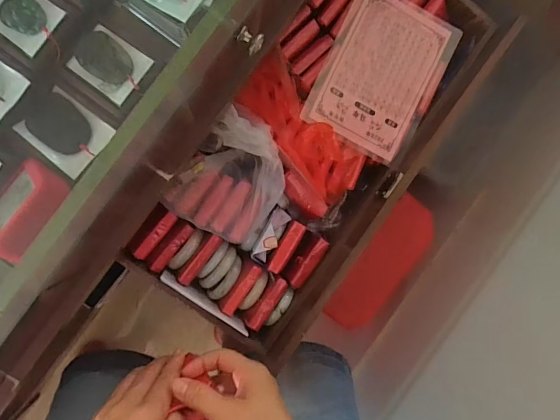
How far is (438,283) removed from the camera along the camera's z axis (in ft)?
2.475

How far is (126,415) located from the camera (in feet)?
1.037

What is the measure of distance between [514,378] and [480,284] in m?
0.168

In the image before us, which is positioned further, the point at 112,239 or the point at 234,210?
the point at 234,210

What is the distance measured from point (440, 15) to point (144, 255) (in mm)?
539

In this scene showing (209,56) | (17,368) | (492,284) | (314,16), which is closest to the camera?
(209,56)

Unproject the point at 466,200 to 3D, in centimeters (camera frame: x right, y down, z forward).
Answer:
(41.1, -2.1, 86.1)

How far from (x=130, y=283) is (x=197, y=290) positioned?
68.5cm

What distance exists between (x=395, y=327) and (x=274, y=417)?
519 millimetres

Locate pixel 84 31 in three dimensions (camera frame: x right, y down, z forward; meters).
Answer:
(-0.172, -0.156, 0.343)

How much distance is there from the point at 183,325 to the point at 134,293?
17.4cm

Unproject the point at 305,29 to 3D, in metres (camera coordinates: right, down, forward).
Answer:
(0.035, -0.245, 0.532)

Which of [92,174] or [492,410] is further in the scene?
[492,410]

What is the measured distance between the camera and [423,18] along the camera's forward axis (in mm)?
545

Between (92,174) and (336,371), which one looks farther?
(336,371)

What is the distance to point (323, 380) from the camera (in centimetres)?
62.2

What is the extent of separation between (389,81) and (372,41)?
59mm

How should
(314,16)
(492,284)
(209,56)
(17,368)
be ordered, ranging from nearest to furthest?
(209,56), (17,368), (314,16), (492,284)

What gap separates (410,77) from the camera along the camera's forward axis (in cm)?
54.9

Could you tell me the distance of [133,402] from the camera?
327mm

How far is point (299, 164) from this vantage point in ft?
1.640

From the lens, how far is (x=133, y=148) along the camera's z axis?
288 mm

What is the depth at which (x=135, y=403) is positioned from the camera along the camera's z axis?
0.325 m
